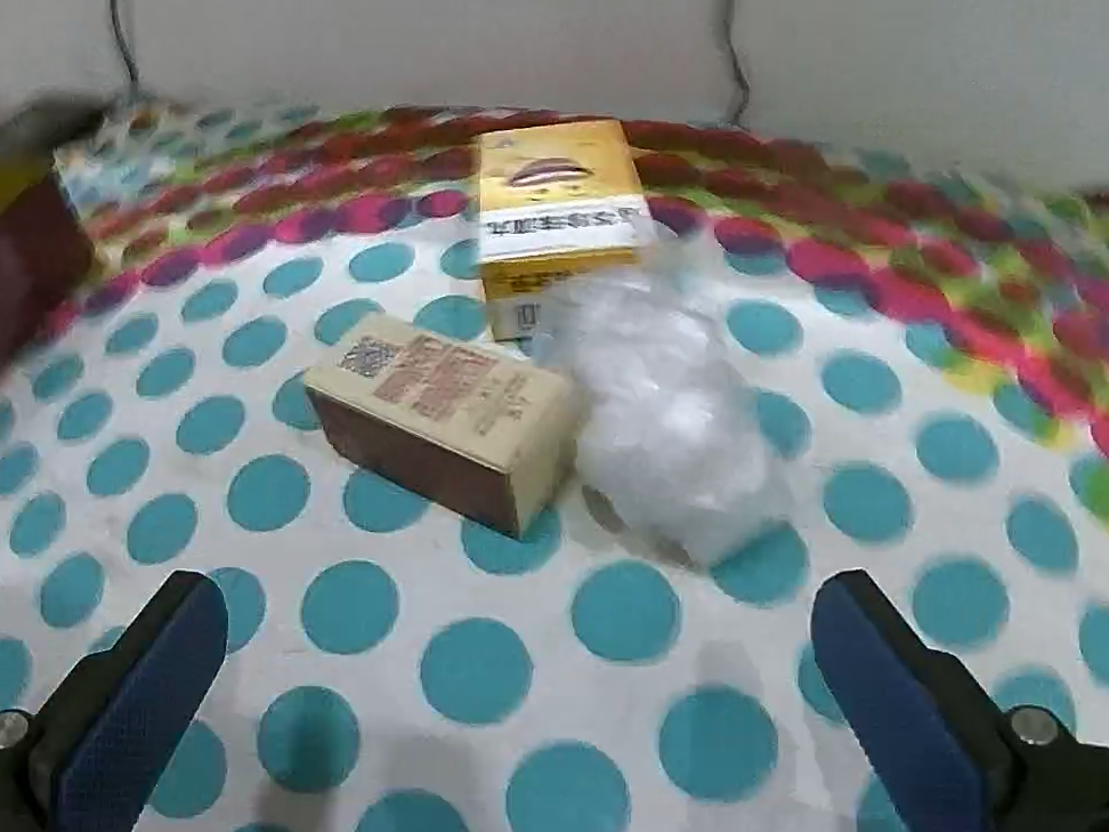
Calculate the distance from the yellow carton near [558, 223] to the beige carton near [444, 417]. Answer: Looks like 7.6 cm.
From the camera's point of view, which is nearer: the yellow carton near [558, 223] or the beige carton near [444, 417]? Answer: The beige carton is in front.
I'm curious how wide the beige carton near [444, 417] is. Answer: My estimate is 4.0 cm.
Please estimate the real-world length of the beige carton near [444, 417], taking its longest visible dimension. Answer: 6.7 cm.
